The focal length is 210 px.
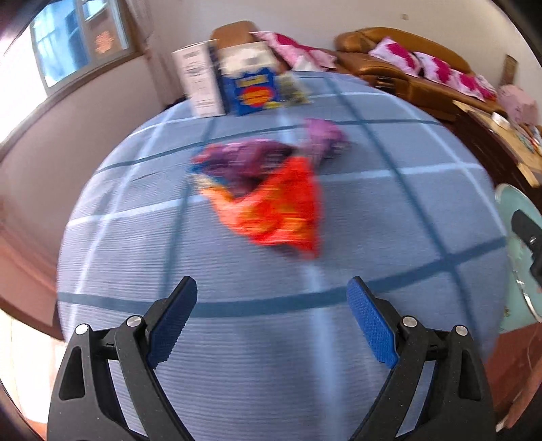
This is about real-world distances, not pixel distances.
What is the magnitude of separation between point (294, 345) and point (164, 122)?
1.278 feet

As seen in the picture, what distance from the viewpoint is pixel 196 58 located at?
0.218 meters

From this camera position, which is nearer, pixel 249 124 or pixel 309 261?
pixel 309 261

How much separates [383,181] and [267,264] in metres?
0.130

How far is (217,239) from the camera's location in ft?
0.517

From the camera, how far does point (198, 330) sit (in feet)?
0.374

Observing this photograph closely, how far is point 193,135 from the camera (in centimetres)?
26.9

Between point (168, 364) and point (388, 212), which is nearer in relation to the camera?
point (168, 364)

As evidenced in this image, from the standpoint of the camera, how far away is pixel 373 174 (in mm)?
180

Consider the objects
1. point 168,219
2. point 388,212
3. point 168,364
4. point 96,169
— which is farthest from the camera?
point 96,169

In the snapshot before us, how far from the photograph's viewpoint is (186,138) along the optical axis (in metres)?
0.267

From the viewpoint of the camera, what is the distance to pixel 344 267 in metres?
0.130

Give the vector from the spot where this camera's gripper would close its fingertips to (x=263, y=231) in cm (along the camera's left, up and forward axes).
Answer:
(0.5, 2.9, 0.8)

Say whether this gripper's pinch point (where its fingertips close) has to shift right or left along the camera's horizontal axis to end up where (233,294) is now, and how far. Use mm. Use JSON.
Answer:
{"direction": "left", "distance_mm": 25}

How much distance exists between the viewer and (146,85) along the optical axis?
60.18 inches

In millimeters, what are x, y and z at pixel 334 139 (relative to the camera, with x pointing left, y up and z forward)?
(-60, 80, 184)

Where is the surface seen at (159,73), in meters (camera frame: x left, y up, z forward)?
(1.217, 1.626, 1.586)

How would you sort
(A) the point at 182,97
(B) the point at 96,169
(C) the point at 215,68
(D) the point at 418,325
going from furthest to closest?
(A) the point at 182,97
(B) the point at 96,169
(C) the point at 215,68
(D) the point at 418,325

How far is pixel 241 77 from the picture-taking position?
243 mm

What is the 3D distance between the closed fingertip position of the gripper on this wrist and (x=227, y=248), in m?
0.041

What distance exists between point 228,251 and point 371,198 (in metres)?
0.124

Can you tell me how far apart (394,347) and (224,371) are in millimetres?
89

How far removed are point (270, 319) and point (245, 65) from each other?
0.989ft

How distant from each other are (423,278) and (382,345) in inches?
2.98

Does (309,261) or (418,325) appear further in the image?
(309,261)

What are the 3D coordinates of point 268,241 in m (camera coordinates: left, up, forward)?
(0.002, -0.012, 0.137)

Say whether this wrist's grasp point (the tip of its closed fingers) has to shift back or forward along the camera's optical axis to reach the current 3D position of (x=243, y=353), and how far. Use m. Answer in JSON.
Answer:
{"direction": "back", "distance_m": 0.028}
